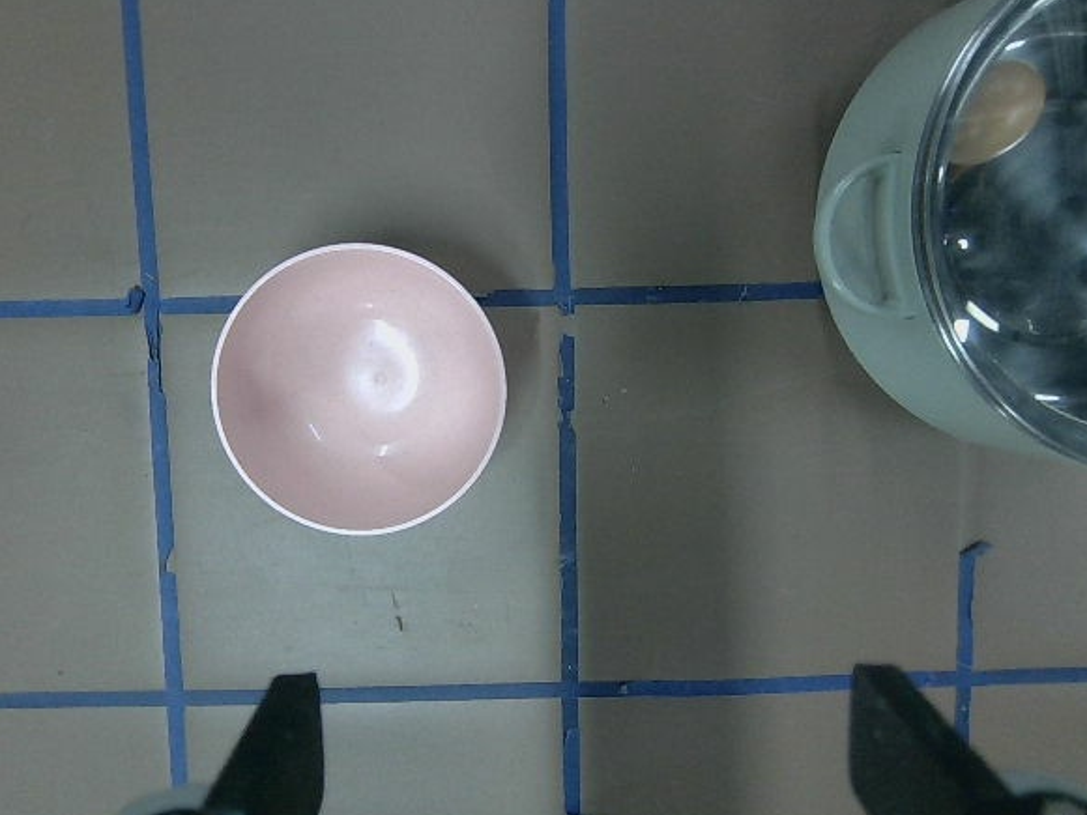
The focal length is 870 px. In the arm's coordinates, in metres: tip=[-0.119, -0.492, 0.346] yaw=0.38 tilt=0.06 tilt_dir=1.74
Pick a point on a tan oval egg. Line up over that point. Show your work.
Tan oval egg: at (1003, 109)
Spot straight below the gripper: (531, 448)
Error right in the image ~ 0.234 m
Error up in the image ~ 0.171 m
Image right, in the arm's axes = (cos(yaw), sin(yaw)) = (cos(0.38), sin(0.38)) = (0.929, 0.371)
Image up, in the arm's axes = (-sin(yaw), cos(yaw)) = (-0.371, 0.929)
Move = error right * image right + error up * image up = 0.234 * (0.929, 0.371) + 0.171 * (-0.371, 0.929) = (0.154, 0.246) m
Target = tip + move = (-0.119, -0.492) + (0.154, 0.246) = (0.035, -0.246) m
Length of the move = sqrt(0.154**2 + 0.246**2) = 0.290 m
Lined up to begin with (within 0.02 m)? 0.290 >= 0.02, so no
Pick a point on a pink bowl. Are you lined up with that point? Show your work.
Pink bowl: at (360, 380)
Spot straight below the gripper: (531, 448)
Error right in the image ~ -0.097 m
Error up in the image ~ 0.043 m
Image right, in the arm's axes = (cos(yaw), sin(yaw)) = (cos(0.38), sin(0.38)) = (0.929, 0.371)
Image up, in the arm's axes = (-sin(yaw), cos(yaw)) = (-0.371, 0.929)
Move = error right * image right + error up * image up = -0.097 * (0.929, 0.371) + 0.043 * (-0.371, 0.929) = (-0.106, 0.004) m
Target = tip + move = (-0.119, -0.492) + (-0.106, 0.004) = (-0.225, -0.488) m
Length of the move = sqrt((-0.106)**2 + 0.004**2) = 0.106 m
Lined up (within 0.02 m)? 0.106 >= 0.02, so no
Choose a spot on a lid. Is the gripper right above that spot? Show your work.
Lid: at (1013, 159)
Spot straight below the gripper: (531, 448)
Error right in the image ~ 0.257 m
Error up in the image ~ 0.153 m
Image right, in the arm's axes = (cos(yaw), sin(yaw)) = (cos(0.38), sin(0.38)) = (0.929, 0.371)
Image up, in the arm's axes = (-sin(yaw), cos(yaw)) = (-0.371, 0.929)
Move = error right * image right + error up * image up = 0.257 * (0.929, 0.371) + 0.153 * (-0.371, 0.929) = (0.182, 0.237) m
Target = tip + move = (-0.119, -0.492) + (0.182, 0.237) = (0.063, -0.255) m
Length of the move = sqrt(0.182**2 + 0.237**2) = 0.299 m
Lined up (within 0.02 m)? 0.299 >= 0.02, so no
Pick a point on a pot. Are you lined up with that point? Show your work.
Pot: at (962, 212)
Spot straight below the gripper: (531, 448)
Error right in the image ~ 0.231 m
Error up in the image ~ 0.126 m
Image right, in the arm's axes = (cos(yaw), sin(yaw)) = (cos(0.38), sin(0.38)) = (0.929, 0.371)
Image up, in the arm's axes = (-sin(yaw), cos(yaw)) = (-0.371, 0.929)
Move = error right * image right + error up * image up = 0.231 * (0.929, 0.371) + 0.126 * (-0.371, 0.929) = (0.168, 0.203) m
Target = tip + move = (-0.119, -0.492) + (0.168, 0.203) = (0.049, -0.289) m
Length of the move = sqrt(0.168**2 + 0.203**2) = 0.264 m
Lined up (within 0.02 m)? 0.264 >= 0.02, so no
